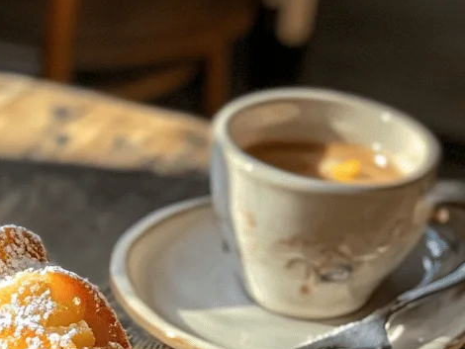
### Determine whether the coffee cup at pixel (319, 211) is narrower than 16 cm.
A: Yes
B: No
A

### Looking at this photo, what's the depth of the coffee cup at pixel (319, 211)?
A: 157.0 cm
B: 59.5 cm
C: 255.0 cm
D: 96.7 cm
D

